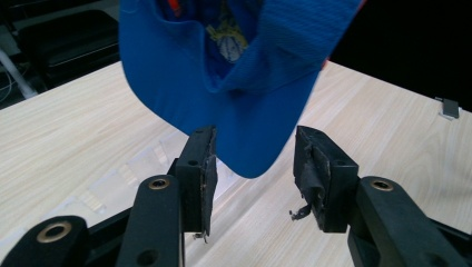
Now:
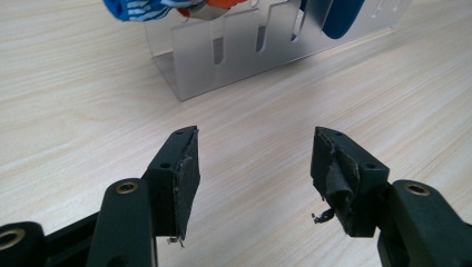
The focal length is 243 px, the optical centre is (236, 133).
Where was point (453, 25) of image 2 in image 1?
[335, 120]
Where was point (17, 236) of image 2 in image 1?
on the gripper
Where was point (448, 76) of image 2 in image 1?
hidden
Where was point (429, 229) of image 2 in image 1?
on the gripper
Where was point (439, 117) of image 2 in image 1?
[328, 253]
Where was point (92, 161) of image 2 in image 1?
out of view
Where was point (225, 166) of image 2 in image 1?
out of view
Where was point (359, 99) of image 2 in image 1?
[251, 258]
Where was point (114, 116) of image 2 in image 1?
out of view
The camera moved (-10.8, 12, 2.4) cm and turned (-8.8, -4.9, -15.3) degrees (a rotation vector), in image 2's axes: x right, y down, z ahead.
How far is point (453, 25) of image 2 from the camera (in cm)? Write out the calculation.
Same point in image 1: (335, 120)
Lens distortion: small
With the camera's turn undone = (335, 120) rotated by (8.8, 4.9, 15.3) degrees = (366, 112)
Disparity in x = 366 − 453 = -87 px
Pixels from centre = 366 − 236 = 130 px
Depth = (focal length × move right − pixels from centre × move ahead) ÷ disparity = (243 × (-10.8) − 130 × 2.4) ÷ (-87) = (-2624.4 − 312) ÷ (-87) = -2936.4 ÷ (-87) = 33.8 cm
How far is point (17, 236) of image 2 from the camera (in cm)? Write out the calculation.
Same point in image 1: it moves with the camera, so can't triangulate
Depth ≈ 5.5 cm
